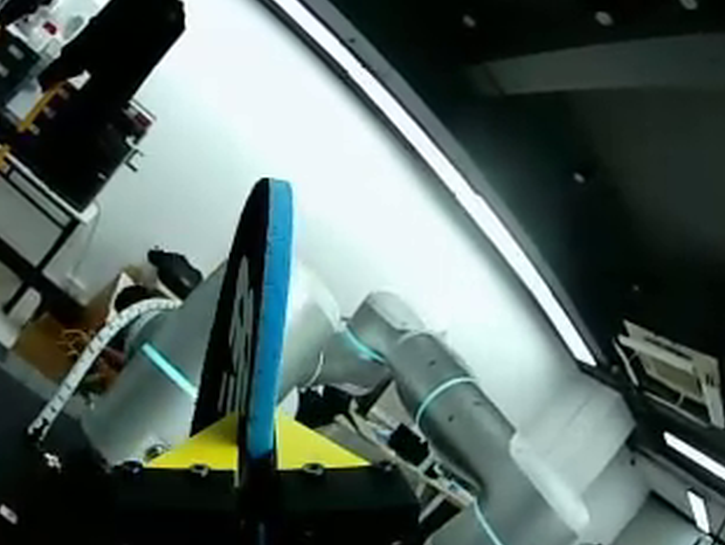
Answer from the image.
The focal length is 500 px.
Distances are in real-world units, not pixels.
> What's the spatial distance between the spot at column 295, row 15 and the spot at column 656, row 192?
2.8 m.
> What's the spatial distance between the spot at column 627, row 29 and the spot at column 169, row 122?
2.7 m.
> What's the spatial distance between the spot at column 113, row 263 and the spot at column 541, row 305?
3.7 m.
